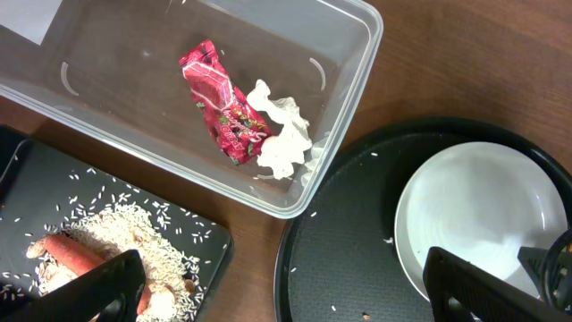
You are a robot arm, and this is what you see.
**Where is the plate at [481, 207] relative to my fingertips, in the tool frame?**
Right by 0.220 meters, then down by 0.117 meters, then forward by 0.200 meters

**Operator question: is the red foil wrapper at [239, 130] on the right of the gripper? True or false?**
False

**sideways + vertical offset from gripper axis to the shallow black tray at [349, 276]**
Right by 0.069 meters, then down by 0.181 meters

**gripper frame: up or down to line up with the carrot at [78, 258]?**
Down

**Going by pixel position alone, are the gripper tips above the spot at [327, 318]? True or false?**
True

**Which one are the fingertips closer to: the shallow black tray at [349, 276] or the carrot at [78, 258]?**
The shallow black tray

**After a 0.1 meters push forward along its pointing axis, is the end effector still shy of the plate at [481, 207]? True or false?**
True

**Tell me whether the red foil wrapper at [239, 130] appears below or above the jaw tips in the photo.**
Above

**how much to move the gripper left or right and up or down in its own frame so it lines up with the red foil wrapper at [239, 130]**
Left by 0.051 meters, then down by 0.035 meters

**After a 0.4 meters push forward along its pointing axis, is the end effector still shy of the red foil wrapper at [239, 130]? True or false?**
False

